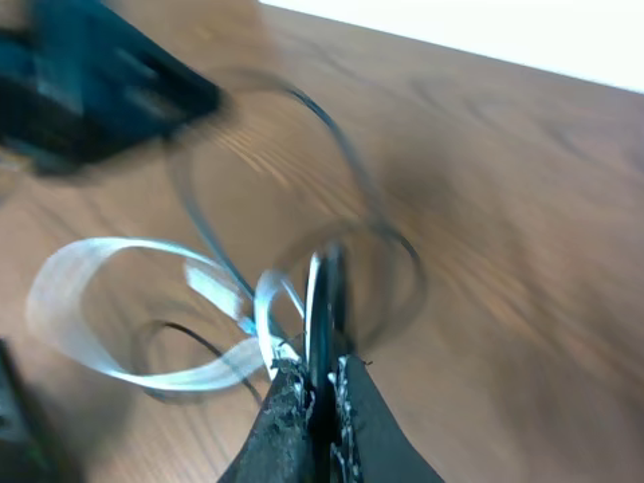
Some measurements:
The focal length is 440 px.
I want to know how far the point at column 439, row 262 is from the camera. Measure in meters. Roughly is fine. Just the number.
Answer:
0.45
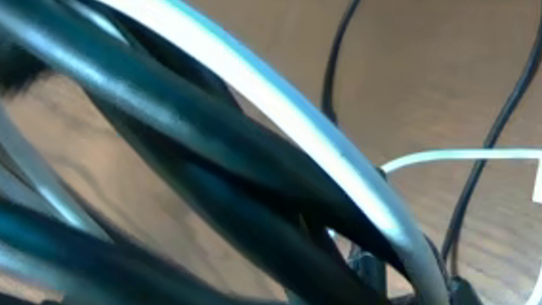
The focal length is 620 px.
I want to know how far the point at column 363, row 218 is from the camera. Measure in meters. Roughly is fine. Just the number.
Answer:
0.08
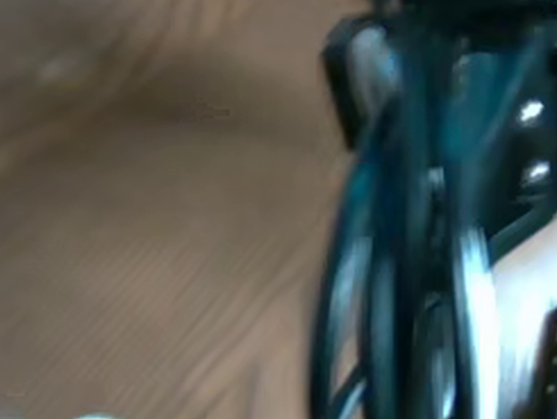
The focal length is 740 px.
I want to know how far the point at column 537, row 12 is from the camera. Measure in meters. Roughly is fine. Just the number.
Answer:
0.22
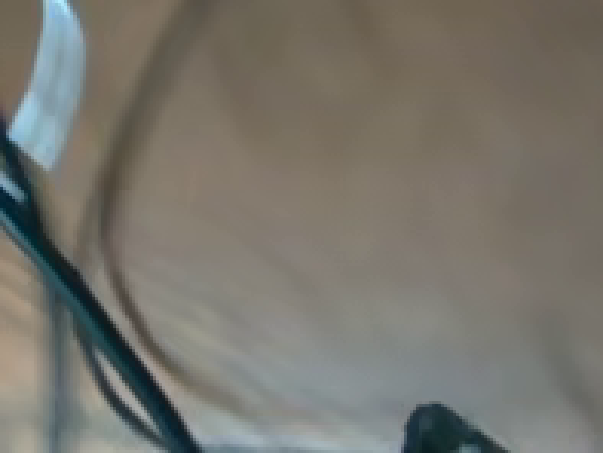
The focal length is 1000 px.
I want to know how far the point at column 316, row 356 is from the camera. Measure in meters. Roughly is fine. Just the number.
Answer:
0.33
